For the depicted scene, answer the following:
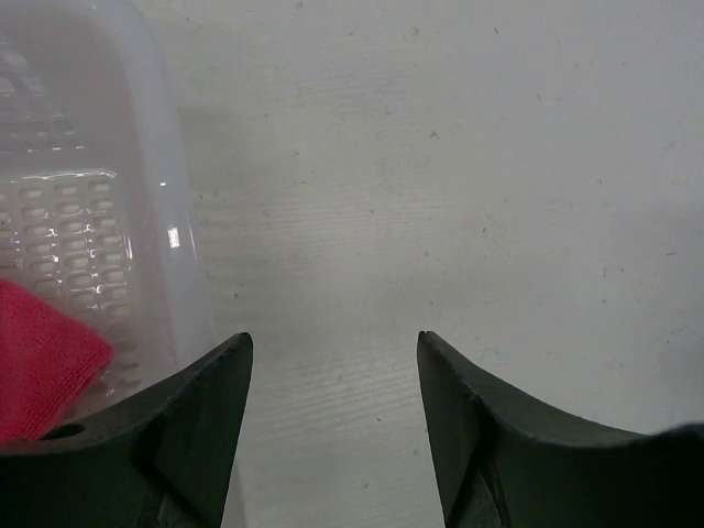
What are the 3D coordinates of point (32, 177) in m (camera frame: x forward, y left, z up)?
(0.217, 0.167, 0.046)

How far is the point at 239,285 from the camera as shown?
24.3cm

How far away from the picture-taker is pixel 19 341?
0.182m

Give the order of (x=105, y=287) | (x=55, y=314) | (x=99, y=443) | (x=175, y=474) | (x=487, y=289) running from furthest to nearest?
(x=487, y=289)
(x=105, y=287)
(x=55, y=314)
(x=175, y=474)
(x=99, y=443)

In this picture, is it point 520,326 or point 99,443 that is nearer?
point 99,443

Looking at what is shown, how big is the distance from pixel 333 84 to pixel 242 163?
0.245 ft

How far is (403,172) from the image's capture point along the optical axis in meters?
0.269

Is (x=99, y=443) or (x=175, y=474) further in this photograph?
(x=175, y=474)

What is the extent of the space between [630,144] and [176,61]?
314 millimetres

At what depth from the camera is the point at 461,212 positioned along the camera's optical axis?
278mm

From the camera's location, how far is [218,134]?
0.242 m

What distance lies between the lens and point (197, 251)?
238 millimetres

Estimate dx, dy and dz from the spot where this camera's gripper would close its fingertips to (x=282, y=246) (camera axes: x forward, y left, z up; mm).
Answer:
(101, 36, 36)

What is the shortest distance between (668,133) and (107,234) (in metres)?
0.393

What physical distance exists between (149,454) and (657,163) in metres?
0.377

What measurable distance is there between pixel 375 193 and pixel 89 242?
16.1cm

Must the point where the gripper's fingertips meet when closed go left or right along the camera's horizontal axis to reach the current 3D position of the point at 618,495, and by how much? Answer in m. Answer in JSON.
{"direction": "right", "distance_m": 0.036}

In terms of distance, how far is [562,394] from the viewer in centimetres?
29.4

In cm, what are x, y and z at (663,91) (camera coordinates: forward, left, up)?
(32.4, -23.3, 13.4)

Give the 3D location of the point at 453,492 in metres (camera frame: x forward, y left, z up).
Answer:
(0.101, -0.023, -0.054)

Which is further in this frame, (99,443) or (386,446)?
(386,446)

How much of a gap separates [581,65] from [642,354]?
0.216m

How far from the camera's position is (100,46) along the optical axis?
22.8cm

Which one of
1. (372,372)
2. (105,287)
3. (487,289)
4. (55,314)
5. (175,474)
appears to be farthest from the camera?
(487,289)

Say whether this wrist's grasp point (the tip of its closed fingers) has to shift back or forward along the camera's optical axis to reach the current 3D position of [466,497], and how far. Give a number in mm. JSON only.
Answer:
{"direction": "back", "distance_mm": 58}

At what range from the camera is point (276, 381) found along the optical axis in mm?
246

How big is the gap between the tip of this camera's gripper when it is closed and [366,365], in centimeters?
11.8
